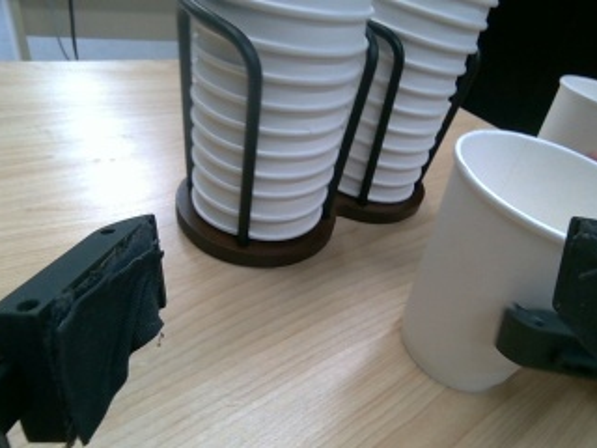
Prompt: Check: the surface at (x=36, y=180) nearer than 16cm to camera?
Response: no

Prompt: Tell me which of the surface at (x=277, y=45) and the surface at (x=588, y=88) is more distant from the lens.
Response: the surface at (x=588, y=88)

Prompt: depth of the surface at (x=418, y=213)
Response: 32.4cm

